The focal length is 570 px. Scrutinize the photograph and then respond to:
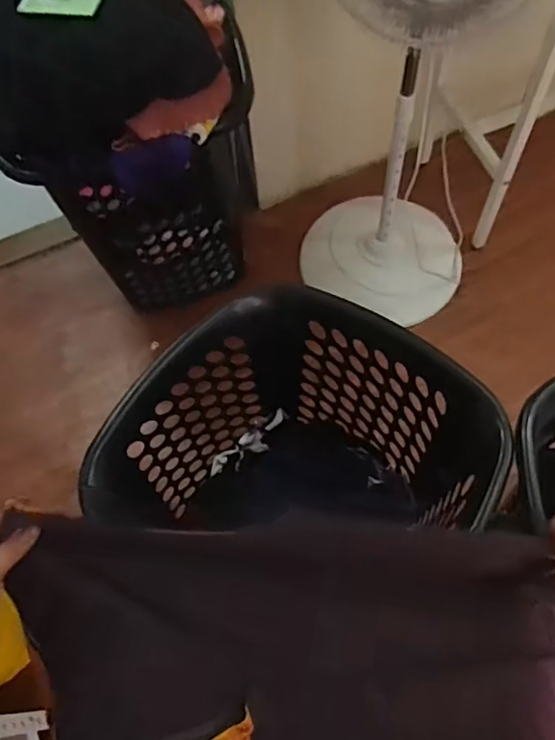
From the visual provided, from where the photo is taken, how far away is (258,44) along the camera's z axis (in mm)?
1036

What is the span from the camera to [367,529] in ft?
1.517

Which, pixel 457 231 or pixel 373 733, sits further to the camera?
pixel 457 231

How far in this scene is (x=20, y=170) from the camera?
0.896 m

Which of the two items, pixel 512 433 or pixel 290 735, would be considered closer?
pixel 290 735

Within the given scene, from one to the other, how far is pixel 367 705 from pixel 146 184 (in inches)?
30.97

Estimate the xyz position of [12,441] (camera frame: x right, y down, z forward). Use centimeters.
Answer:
(-50.0, 14.4, 108.5)

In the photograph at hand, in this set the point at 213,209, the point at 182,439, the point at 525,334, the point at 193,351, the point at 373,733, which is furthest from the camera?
the point at 525,334

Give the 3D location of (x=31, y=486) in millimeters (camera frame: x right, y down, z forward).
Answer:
(-443, 217, 1021)

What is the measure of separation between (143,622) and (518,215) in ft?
3.758

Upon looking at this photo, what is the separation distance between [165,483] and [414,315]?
0.679 meters

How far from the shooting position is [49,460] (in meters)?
1.061

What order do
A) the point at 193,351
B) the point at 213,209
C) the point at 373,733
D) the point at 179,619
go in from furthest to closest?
the point at 213,209, the point at 193,351, the point at 179,619, the point at 373,733

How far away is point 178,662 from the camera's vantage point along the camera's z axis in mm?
462

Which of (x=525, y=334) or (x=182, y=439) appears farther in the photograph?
(x=525, y=334)

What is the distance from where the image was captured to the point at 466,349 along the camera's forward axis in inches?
45.05

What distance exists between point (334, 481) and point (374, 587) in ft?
1.252

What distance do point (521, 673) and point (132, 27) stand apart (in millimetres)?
853

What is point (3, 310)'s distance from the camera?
1.296 metres

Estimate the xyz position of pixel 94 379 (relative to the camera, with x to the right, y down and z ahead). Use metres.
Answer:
(-0.358, 0.028, 1.142)

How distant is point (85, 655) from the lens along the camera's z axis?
488 mm

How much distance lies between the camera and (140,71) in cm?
79.4

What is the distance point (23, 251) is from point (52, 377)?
348 millimetres
